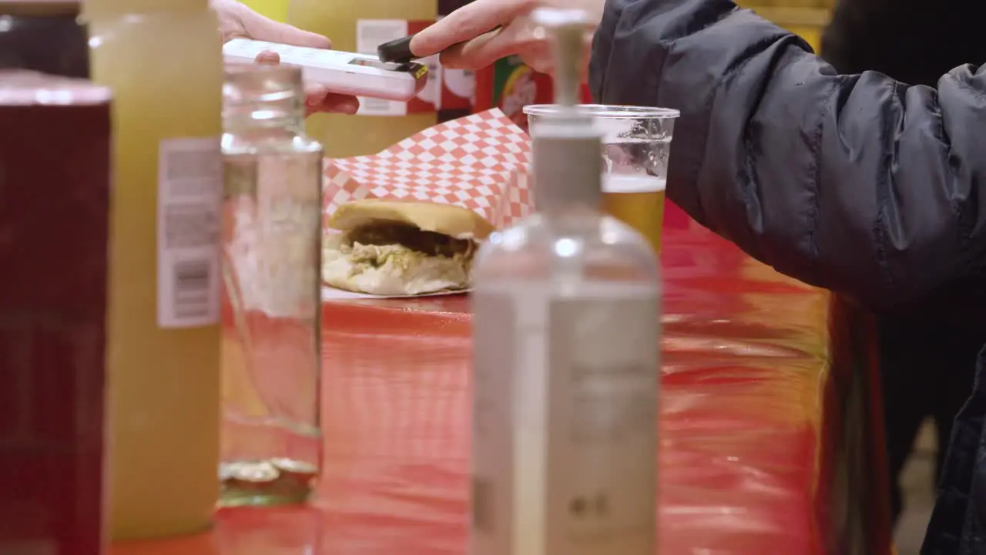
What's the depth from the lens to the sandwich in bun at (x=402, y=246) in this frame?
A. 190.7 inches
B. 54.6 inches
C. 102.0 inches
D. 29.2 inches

B. 54.6 inches

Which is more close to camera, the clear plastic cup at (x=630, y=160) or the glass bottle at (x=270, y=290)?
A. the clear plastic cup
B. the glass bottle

B. the glass bottle

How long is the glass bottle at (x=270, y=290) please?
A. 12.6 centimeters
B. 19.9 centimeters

B. 19.9 centimeters

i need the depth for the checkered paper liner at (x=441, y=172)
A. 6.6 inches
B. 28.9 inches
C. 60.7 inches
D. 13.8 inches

C. 60.7 inches

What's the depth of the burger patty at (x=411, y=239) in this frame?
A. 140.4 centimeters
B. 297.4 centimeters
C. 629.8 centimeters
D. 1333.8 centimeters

A. 140.4 centimeters

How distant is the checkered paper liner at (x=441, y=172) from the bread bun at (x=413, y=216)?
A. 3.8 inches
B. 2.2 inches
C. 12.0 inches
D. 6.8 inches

D. 6.8 inches

